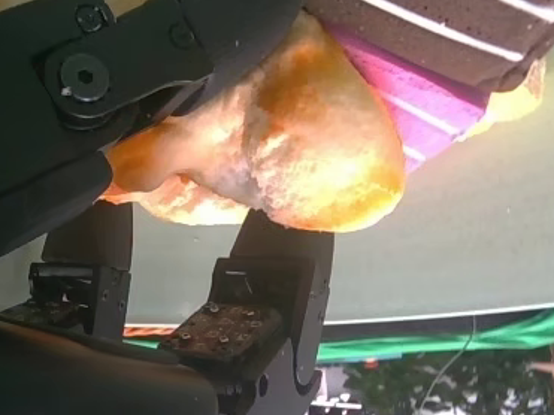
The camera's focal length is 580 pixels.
the depth at the bread near (287, 148) in centimeters? Leave out the unit.
10.7
In terms of depth, which comes first from the camera: the pink cake near (423, 96) or the surface at (544, 250)?
pink cake near (423, 96)
What's the straight distance from the surface at (514, 42) over to the bread near (287, 148) in centimeters? Leave out the unit.
4.5
Distance from camera to the surface at (421, 188) minus distance to the surface at (23, 15): what is it in centimeters? Leave out the unit.
12.4
Find the depth of the surface at (514, 42). [centimeters] Leave out the unit.
10.9
What's the z-distance of the surface at (238, 324) from the camera in centimeters? Leave out the unit.
11.0
Who's closer to the camera, the surface at (511, 254) or the surface at (489, 390)?
surface at (511, 254)
